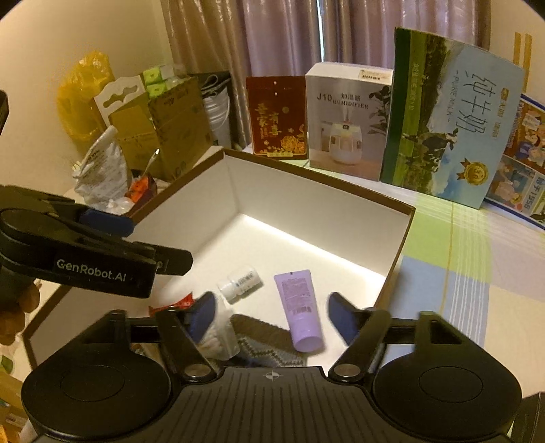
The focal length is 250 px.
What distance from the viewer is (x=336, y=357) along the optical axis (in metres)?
0.236

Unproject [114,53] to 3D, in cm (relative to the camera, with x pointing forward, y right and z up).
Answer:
(101.8, -96.2, 110.4)

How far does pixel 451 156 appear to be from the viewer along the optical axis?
31.1cm

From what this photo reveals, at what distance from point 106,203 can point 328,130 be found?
2.836 feet

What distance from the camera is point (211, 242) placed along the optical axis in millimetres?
360

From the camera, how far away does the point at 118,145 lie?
2.733 feet

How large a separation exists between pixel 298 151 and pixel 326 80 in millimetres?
161

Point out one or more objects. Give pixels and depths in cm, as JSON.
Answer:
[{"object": "grey knitted cloth", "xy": [269, 344], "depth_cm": 23.1}, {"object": "purple tube", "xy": [299, 306], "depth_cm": 24.9}]

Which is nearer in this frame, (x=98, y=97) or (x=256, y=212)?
(x=256, y=212)

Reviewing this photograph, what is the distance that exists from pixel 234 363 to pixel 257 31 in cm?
144.5

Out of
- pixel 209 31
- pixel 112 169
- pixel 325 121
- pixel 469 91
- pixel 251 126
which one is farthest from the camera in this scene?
pixel 209 31

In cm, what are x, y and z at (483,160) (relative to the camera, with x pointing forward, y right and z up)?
(28.3, 32.8, 11.7)

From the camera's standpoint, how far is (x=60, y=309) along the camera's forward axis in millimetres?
185

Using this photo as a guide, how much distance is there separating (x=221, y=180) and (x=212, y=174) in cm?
1.8

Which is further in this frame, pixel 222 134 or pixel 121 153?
pixel 222 134

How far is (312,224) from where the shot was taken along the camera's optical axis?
311mm

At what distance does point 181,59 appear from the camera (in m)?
1.329

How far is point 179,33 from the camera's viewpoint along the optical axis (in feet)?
3.891
